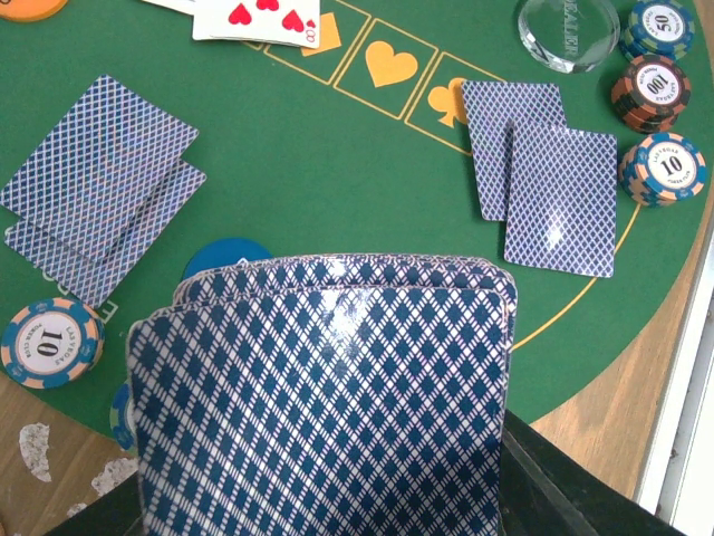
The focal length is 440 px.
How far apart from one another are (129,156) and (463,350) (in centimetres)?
21.6

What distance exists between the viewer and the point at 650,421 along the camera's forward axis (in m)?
0.225

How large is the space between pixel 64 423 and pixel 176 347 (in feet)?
0.615

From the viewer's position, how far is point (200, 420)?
0.207 ft

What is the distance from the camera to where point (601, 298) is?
9.21 inches

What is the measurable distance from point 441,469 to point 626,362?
0.673ft

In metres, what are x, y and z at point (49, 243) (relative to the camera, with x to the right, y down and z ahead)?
(-0.151, -0.014, 0.214)

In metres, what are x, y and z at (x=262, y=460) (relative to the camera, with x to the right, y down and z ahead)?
(-0.014, 0.028, 0.066)

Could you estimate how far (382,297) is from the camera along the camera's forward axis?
6.8 cm

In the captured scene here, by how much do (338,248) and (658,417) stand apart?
189 mm

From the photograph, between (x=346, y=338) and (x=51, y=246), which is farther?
(x=51, y=246)

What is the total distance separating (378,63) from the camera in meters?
0.254

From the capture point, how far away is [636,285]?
238mm

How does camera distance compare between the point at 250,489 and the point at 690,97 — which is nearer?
the point at 250,489

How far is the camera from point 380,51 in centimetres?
25.5

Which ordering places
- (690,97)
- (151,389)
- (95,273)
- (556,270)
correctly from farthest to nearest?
1. (690,97)
2. (556,270)
3. (95,273)
4. (151,389)

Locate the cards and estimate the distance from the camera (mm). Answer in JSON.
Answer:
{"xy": [335, 402], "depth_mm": 68}

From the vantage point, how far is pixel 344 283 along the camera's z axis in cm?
7.2
